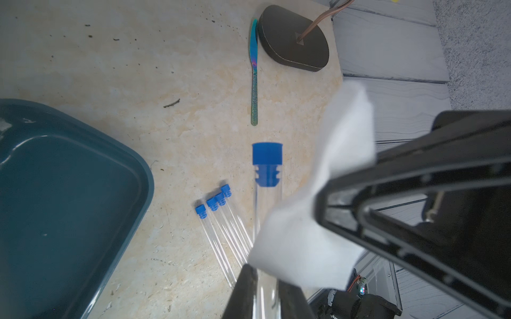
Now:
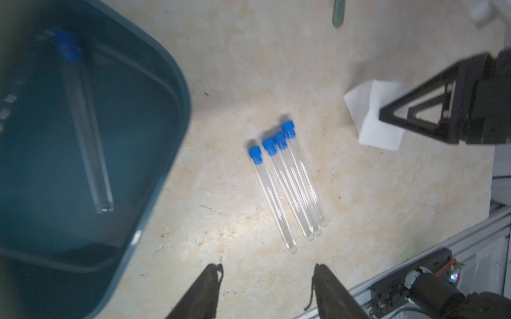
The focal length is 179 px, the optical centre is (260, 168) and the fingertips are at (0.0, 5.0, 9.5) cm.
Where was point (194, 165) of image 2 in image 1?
[149, 224]
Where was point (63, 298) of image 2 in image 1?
out of view
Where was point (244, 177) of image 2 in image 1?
[192, 229]
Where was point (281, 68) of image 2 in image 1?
[218, 150]
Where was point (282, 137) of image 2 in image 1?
[221, 197]
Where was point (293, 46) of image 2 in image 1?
[226, 137]
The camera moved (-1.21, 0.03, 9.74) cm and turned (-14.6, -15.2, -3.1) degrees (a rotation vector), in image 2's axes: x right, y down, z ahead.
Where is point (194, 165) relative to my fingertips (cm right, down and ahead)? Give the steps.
Match in image 1: (149, 224)
Lens distortion: small
Without the rotation = (149, 224) rotated by (14.6, 15.2, 3.1) degrees = (208, 169)
Parallax in x = 208 - 194 = 14 px
Pixels from centre = 208 - 260 = -52 px
Depth = (focal length · move right - pixels from centre · move ahead) / parallax = (179 · (-1.21) - (-52) · 9.74) / 14 = (-216.59 - (-506.48)) / 14 = 289.89 / 14 = 20.7 cm
Right of the camera = (x - centre x) · depth / focal length = (194 - 260) · 20.7 / 179 = -7.6 cm
Down from the camera = (y - centre y) · depth / focal length = (165 - 168) · 20.7 / 179 = -0.3 cm
From the fingertips = (right, down, depth) - fingertips = (-7.6, -0.3, 20.7) - (0.0, 5.0, 9.5) = (-7.6, -5.3, 11.2) cm
Would closing now pinch that exact spot? no
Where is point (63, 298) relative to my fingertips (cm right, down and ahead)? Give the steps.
Match in image 1: out of view, so can't triangulate
Depth ≈ 18.0 cm
Right of the camera ≈ -20.1 cm
Down from the camera ≈ 12.2 cm
From the fingertips = (right, down, depth) - fingertips = (-20.1, 12.2, 18.0) - (0.0, 5.0, 9.5) = (-20.1, 7.2, 8.5) cm
Would closing now pinch that exact spot? no
